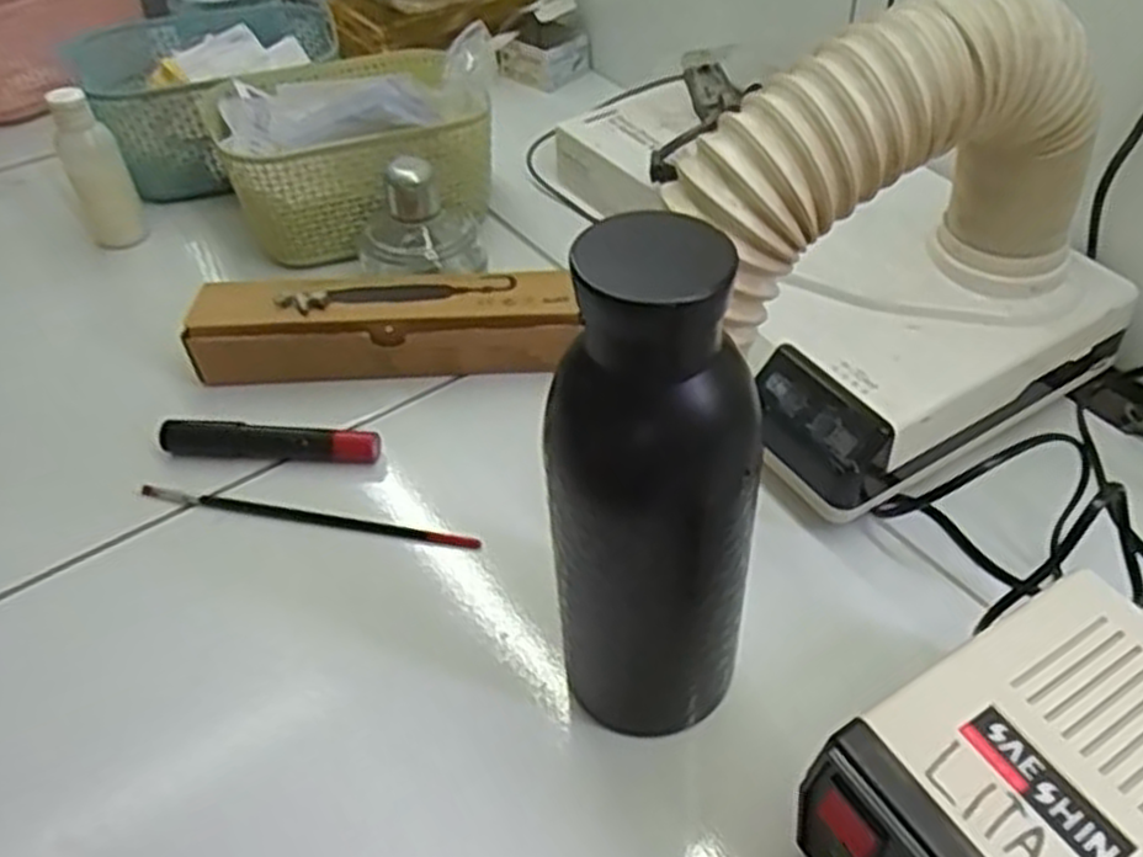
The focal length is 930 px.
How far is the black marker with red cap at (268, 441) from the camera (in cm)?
48.1
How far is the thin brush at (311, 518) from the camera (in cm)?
45.6
